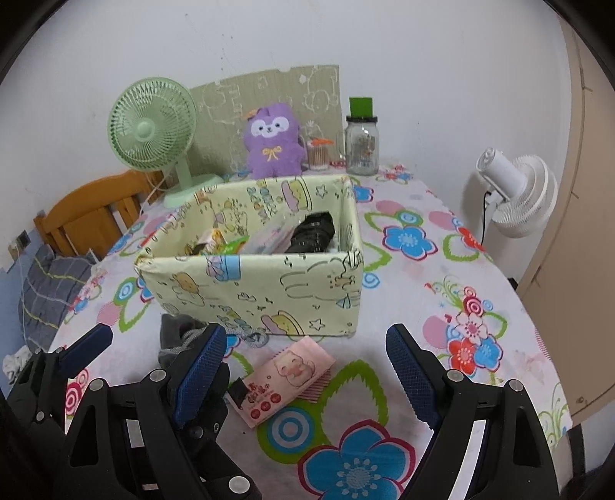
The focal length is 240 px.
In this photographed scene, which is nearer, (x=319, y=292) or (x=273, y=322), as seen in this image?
(x=319, y=292)

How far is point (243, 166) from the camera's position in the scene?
2.100 feet

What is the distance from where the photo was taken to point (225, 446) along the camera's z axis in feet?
0.464

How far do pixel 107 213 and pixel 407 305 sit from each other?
1.001m

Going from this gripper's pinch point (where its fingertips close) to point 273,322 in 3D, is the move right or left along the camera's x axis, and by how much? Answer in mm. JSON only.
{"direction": "left", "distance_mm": 29}

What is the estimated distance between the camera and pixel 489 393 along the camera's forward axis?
5.7cm

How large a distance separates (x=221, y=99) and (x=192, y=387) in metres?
0.681

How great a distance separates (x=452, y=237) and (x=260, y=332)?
309 mm

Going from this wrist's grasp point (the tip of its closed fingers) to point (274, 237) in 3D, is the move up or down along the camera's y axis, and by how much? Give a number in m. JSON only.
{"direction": "up", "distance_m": 0.063}

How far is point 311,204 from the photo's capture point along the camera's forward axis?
0.283m

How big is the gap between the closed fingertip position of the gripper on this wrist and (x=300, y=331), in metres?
0.084

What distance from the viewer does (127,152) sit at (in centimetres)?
36.7

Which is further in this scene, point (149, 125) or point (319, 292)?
point (149, 125)

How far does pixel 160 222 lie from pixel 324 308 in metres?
0.454

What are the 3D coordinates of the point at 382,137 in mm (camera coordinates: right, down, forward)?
(221, -362, 584)

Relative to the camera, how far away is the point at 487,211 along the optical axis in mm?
556

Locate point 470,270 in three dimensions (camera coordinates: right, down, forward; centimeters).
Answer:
(21.9, 0.9, 26.0)

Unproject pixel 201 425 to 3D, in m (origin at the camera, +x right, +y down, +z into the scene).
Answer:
(-0.042, 0.066, 0.073)

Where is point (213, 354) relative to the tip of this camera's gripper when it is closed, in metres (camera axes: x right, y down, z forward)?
(-0.044, 0.006, -0.031)

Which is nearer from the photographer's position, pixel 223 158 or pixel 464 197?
pixel 223 158

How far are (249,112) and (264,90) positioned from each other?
7.3cm

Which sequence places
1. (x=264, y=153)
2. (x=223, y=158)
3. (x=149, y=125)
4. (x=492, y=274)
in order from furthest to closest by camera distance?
1. (x=223, y=158)
2. (x=264, y=153)
3. (x=149, y=125)
4. (x=492, y=274)

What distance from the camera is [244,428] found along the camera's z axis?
0.155m

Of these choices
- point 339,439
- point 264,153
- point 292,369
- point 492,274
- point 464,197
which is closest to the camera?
point 339,439

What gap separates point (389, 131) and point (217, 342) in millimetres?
688

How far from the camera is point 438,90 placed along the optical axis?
470mm

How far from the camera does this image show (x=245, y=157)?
2.046 feet
